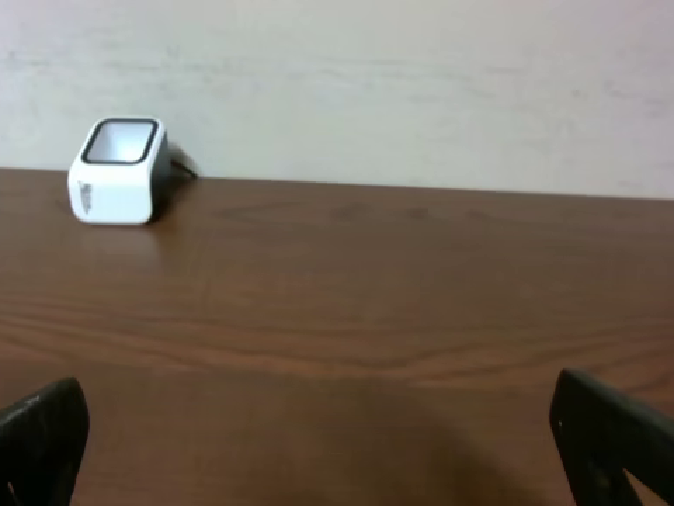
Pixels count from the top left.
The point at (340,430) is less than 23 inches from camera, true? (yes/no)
yes
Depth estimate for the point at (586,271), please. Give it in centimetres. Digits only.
45.4
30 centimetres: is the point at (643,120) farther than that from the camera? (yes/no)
yes
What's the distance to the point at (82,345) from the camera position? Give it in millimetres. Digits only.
331
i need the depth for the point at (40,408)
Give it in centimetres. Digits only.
7.7
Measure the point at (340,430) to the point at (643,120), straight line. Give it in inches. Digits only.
21.0
